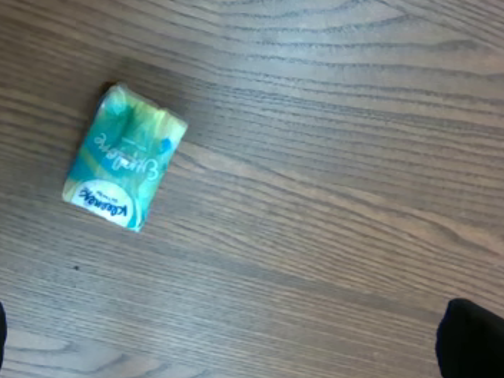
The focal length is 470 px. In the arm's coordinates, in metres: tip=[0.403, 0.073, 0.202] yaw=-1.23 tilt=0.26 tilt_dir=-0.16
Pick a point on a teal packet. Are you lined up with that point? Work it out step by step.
Teal packet: pixel (135, 133)
Going straight down, the gripper lands at: (174, 142)
Offset right in the image ≈ -0.023 m
Offset up in the image ≈ 0.005 m
Image right, in the arm's axes = (cos(yaw), sin(yaw)) = (cos(-1.23), sin(-1.23)) = (0.334, -0.942)
Image up, in the arm's axes = (-sin(yaw), cos(yaw)) = (0.942, 0.334)
Move = offset right * image right + offset up * image up = -0.023 * (0.334, -0.942) + 0.005 * (0.942, 0.334) = (-0.003, 0.023) m
Target = tip + move = (0.403, 0.073) + (-0.003, 0.023) = (0.400, 0.096) m
Length of the move = sqrt((-0.003)^2 + 0.023^2) = 0.023 m
Lined up (within 0.02 m)? 0.023 >= 0.02, so no
